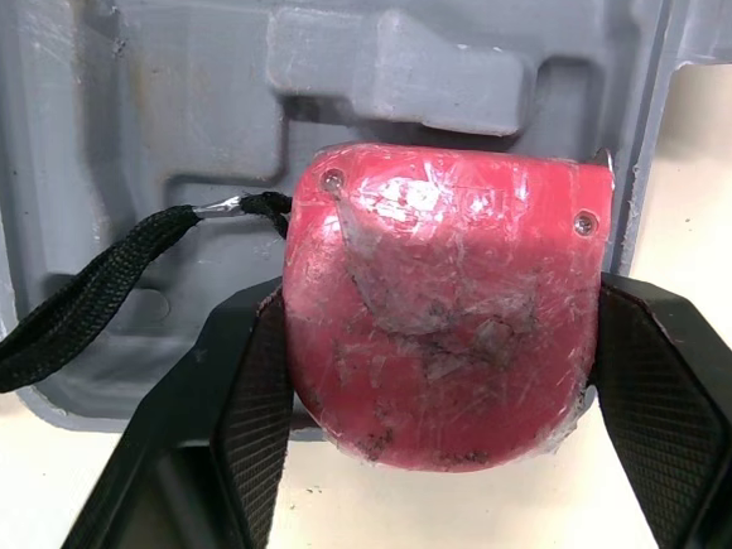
Input: From this photo, how wide is the red tape measure? Round it.
Output: 0.05 meters
